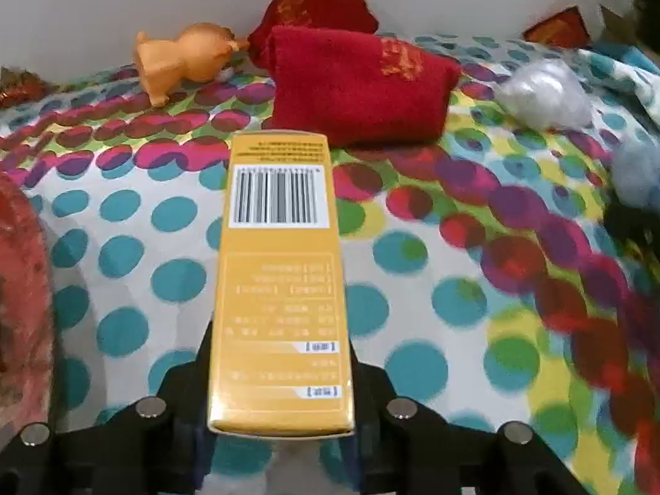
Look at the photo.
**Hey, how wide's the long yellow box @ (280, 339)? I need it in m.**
0.030 m

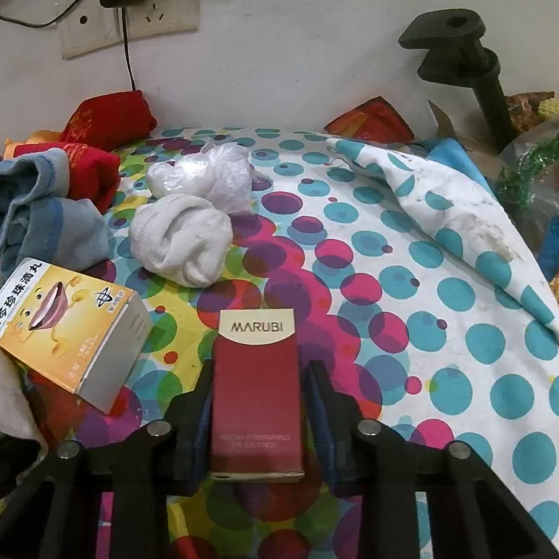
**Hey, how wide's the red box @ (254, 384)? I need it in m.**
0.026 m

